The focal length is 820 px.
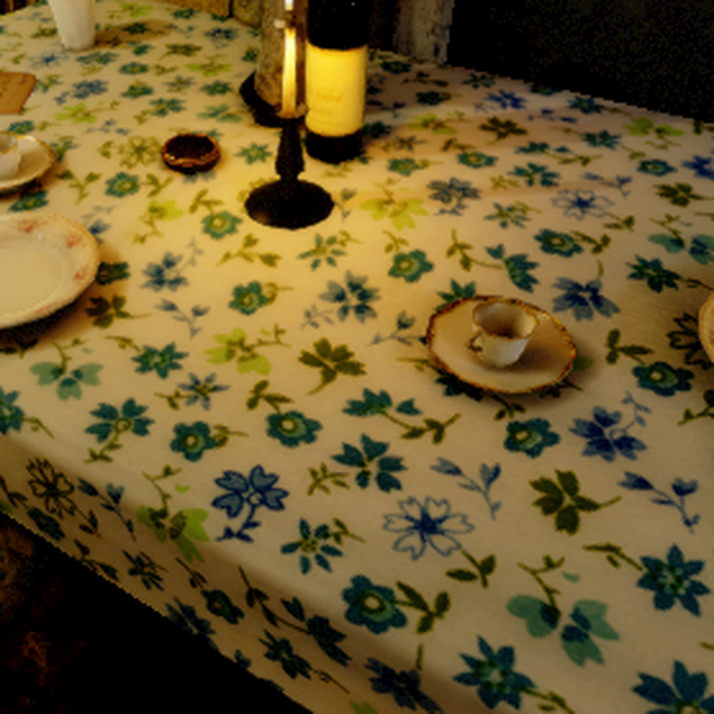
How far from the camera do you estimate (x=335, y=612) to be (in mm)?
905

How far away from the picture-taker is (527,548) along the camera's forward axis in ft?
3.13

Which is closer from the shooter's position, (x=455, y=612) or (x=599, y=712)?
(x=599, y=712)

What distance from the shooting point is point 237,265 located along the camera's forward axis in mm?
1299

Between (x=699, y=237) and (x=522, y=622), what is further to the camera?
(x=699, y=237)

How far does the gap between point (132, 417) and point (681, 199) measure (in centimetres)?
101

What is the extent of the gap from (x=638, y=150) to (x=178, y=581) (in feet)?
3.78

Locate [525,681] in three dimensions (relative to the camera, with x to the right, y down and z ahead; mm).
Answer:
(159, 322, 846)

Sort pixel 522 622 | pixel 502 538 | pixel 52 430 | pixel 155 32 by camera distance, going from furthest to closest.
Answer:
1. pixel 155 32
2. pixel 52 430
3. pixel 502 538
4. pixel 522 622

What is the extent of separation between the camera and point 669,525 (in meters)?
0.99

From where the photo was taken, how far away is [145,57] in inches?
72.8

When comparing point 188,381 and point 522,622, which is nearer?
point 522,622

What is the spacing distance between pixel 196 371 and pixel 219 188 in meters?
0.47

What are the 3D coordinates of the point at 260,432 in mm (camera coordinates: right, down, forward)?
(-129, 98, 1049)

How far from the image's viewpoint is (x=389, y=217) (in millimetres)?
1421

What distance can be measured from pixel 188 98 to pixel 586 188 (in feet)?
2.68

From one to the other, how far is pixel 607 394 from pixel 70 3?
144 cm

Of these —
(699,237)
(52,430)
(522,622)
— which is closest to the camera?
(522,622)

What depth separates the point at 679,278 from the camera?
52.6 inches

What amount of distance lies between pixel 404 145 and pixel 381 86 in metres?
0.25

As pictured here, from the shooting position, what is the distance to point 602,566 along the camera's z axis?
95cm

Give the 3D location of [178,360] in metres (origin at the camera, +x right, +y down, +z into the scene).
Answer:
(-0.26, 0.01, 1.13)

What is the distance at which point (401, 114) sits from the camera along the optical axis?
1.69 meters
